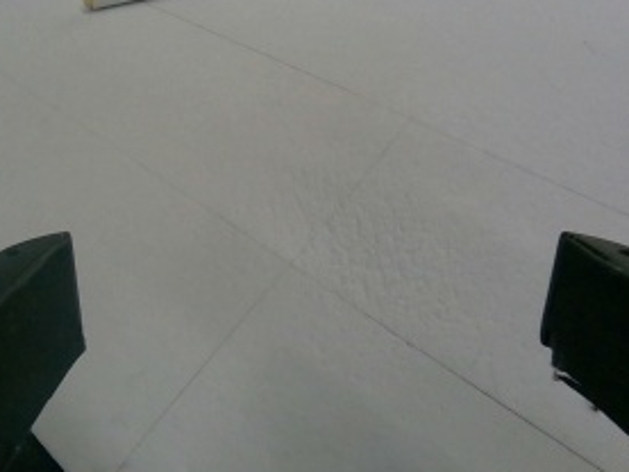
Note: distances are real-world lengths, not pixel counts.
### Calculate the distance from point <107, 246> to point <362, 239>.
11.1 cm

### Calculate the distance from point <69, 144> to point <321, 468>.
19.4 cm

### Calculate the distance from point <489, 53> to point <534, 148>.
6.3 cm

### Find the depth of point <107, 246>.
21.1 cm

